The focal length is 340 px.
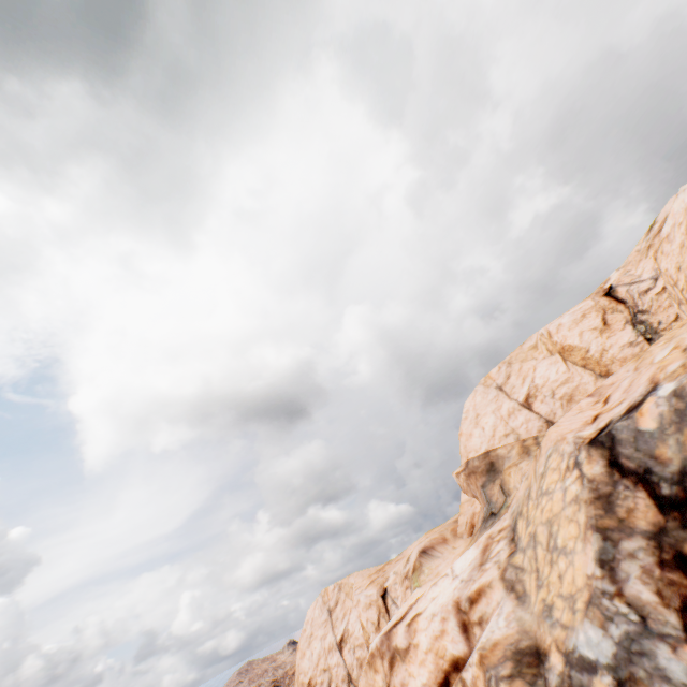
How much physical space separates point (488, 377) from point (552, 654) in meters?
34.3

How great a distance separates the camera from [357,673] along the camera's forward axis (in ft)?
130

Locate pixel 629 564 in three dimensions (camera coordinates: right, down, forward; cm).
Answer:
(832, 642, 999)

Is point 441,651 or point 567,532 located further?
point 441,651

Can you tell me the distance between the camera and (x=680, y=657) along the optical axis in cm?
800

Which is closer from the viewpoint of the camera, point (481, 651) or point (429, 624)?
point (481, 651)

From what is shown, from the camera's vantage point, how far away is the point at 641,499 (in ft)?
35.3

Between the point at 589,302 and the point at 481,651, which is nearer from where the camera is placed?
the point at 481,651

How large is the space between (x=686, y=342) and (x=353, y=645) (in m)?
47.9

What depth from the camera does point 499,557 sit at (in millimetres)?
15367

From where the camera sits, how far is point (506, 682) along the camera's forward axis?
37.2ft

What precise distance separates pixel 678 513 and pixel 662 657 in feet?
12.7

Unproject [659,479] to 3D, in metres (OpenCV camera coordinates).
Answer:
(9.86, 4.23, 10.71)

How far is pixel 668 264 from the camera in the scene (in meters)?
18.1

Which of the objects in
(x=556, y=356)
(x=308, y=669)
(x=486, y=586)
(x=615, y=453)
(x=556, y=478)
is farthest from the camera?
(x=308, y=669)

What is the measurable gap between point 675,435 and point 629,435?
1.15m

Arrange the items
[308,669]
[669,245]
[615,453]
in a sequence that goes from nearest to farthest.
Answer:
[615,453] → [669,245] → [308,669]

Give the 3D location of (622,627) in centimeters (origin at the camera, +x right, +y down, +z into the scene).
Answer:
(732, 746, 903)

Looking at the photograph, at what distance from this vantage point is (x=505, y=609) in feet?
43.0

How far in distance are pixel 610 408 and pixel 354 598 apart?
4047 centimetres

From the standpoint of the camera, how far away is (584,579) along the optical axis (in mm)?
10578

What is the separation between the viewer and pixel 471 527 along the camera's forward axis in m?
34.5

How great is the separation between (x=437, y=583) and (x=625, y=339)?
22.2 meters
